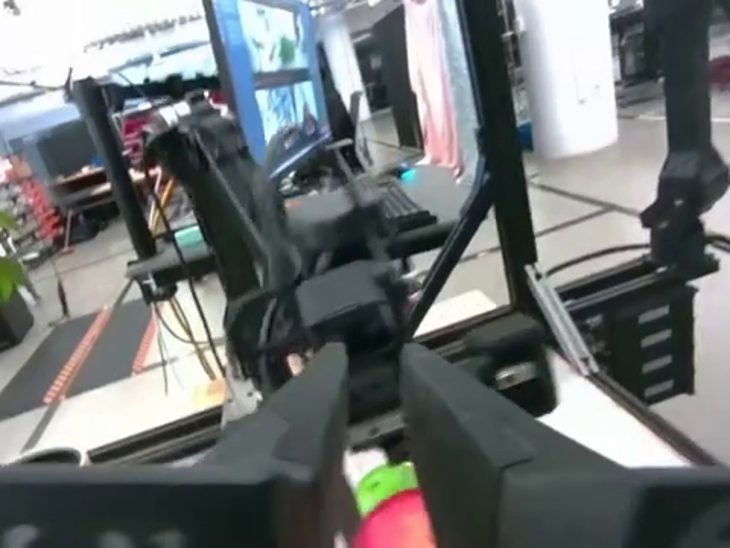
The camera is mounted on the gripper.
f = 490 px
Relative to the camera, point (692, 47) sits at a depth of 61.5 cm.
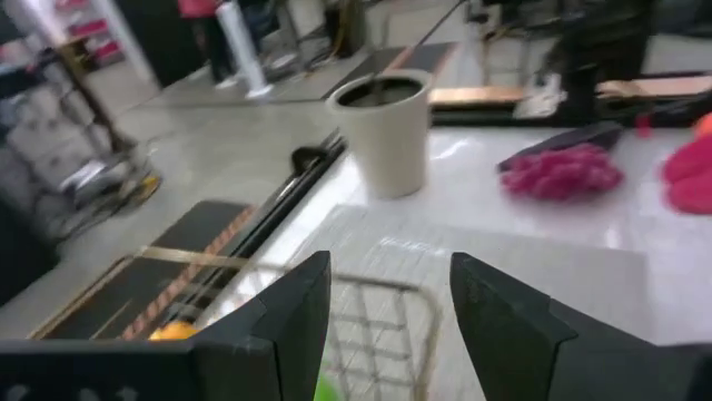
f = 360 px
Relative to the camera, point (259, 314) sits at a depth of 6.7 cm.
